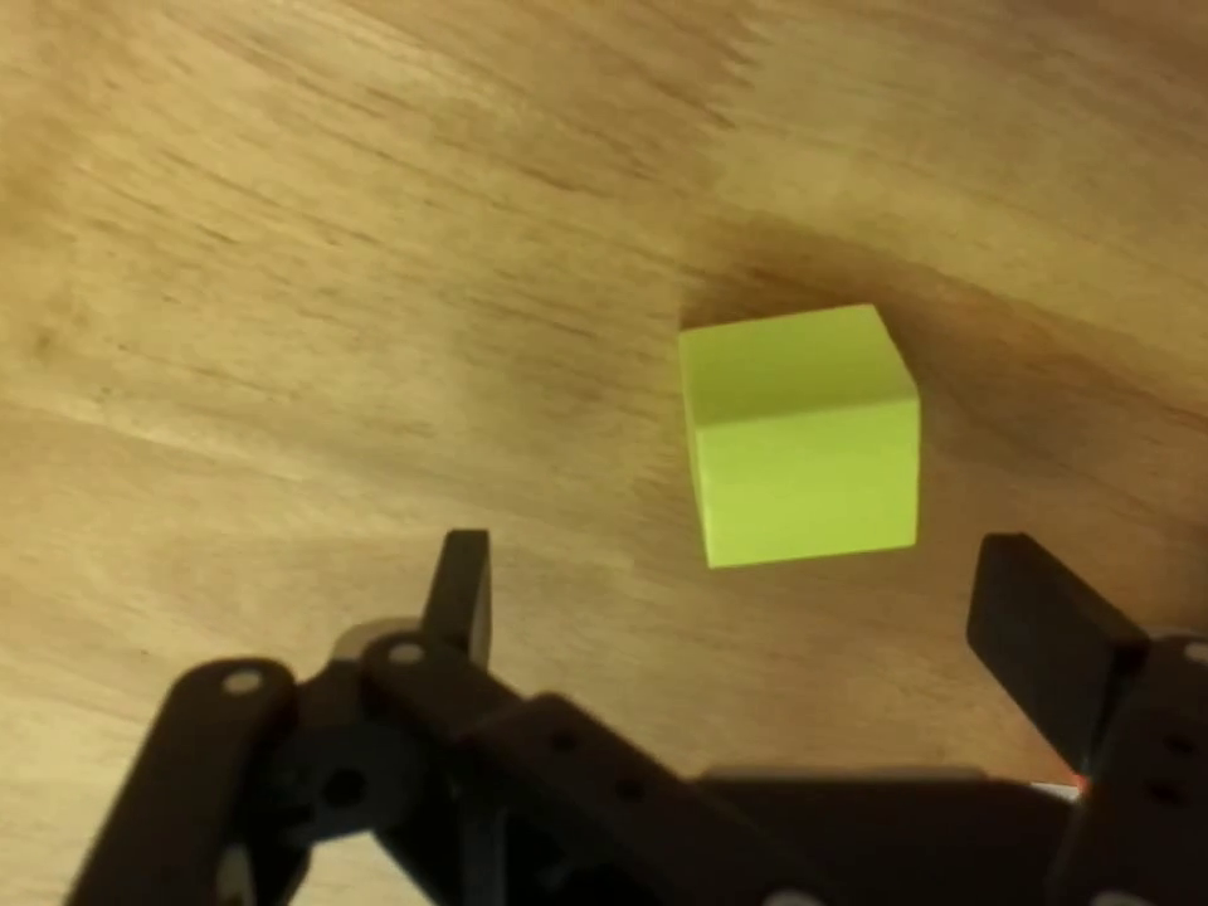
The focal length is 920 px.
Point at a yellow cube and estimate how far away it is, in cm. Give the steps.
Pixel: (809, 442)
Endpoints: (790, 314), (821, 556)
Size in the image = sqrt((821 - 790)^2 + (556 - 314)^2) = 244 px
True size ≈ 4.0 cm
Depth = focal length * true size / size in the image = 920 * 4.0 / 244 = 15.1 cm
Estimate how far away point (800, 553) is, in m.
0.15
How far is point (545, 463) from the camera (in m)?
0.17
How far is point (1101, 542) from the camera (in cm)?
18.2
